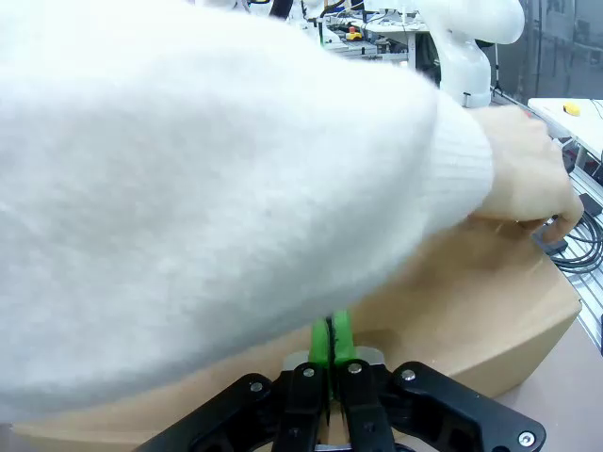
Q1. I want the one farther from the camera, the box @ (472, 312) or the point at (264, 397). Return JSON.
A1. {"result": "box @ (472, 312)"}

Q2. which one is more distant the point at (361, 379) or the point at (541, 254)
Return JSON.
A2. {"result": "point at (541, 254)"}

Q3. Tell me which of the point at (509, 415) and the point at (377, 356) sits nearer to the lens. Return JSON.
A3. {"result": "point at (509, 415)"}

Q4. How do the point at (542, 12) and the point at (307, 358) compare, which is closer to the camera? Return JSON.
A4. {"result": "point at (307, 358)"}

